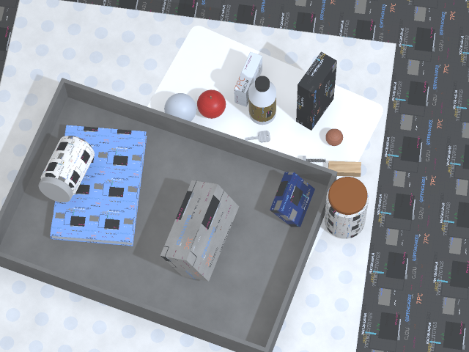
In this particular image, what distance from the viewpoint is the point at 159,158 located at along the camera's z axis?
131.02 inches

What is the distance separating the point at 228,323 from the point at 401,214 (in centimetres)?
114.2

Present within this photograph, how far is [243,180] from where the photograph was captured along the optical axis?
3.306 m

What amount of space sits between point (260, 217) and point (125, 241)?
0.277 metres

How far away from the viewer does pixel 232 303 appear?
3207 mm

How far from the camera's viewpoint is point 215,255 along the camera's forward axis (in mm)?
3205

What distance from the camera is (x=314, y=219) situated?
319.4 centimetres

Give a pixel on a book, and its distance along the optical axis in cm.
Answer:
(104, 189), 328.1 cm

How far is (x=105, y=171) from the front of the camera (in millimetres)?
3296

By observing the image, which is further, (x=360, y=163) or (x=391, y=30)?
(x=391, y=30)

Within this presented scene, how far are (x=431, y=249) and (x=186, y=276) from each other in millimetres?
1141

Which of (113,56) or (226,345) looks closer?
(226,345)

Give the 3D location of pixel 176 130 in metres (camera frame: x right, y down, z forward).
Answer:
(-0.120, -0.093, 3.331)

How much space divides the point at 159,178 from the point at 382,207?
107.2cm

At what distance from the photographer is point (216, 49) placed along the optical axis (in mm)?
3424

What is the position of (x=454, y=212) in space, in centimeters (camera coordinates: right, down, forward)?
(57.6, 9.5, 422.5)

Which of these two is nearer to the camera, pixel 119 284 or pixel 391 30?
pixel 119 284

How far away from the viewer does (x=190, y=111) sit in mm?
3311

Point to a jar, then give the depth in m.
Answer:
[66,169], 3.207 m
